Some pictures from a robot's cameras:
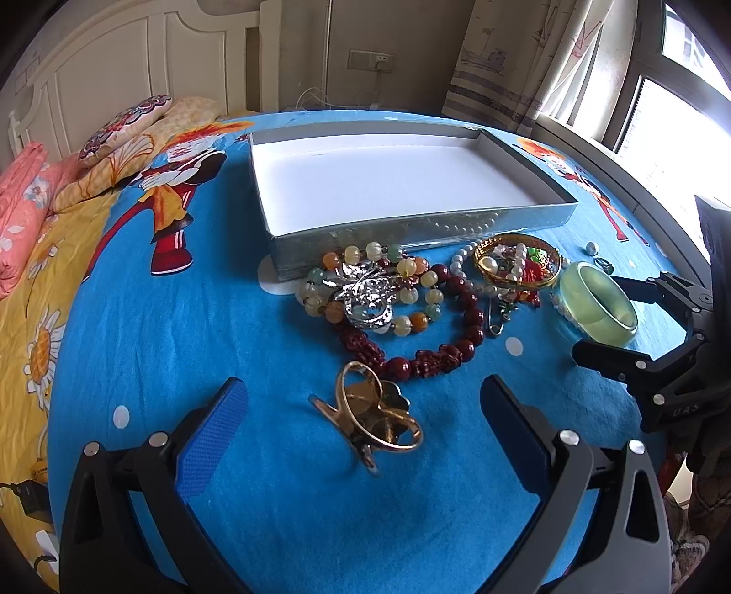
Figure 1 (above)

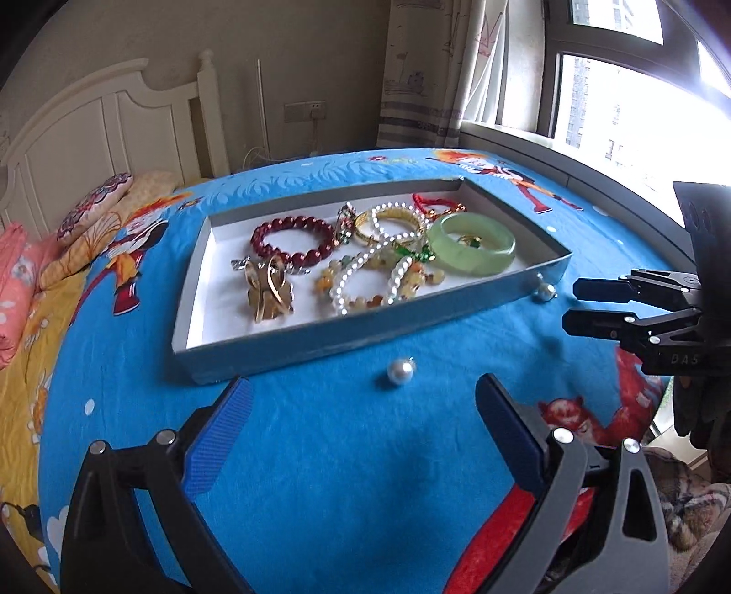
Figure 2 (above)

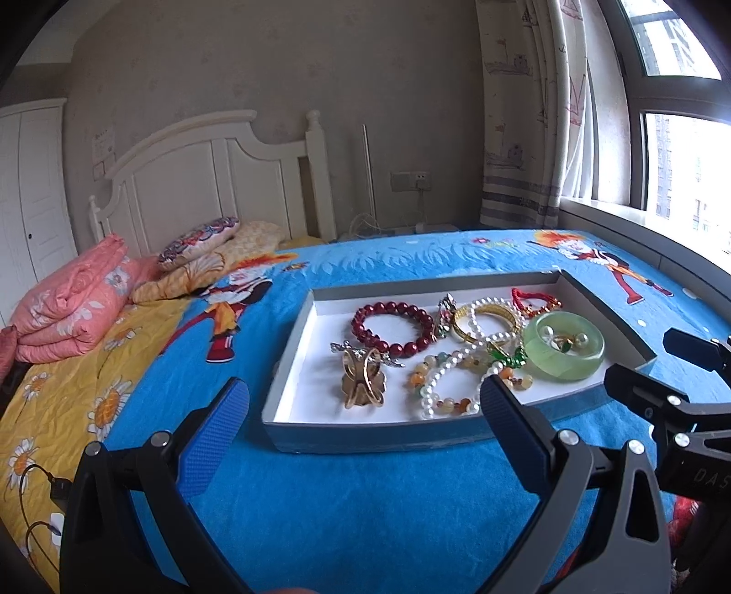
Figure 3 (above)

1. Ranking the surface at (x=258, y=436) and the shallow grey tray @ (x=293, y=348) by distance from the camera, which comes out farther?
the shallow grey tray @ (x=293, y=348)
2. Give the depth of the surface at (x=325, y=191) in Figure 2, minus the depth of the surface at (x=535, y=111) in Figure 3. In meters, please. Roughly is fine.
-0.37 m
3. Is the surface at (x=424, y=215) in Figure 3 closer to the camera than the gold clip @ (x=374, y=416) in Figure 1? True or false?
false
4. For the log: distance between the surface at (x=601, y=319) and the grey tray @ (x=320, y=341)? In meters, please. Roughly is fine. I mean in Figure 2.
0.17 m
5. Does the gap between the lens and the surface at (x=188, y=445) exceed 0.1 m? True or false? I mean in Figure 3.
false
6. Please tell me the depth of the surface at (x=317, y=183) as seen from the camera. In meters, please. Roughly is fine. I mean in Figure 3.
1.10 m
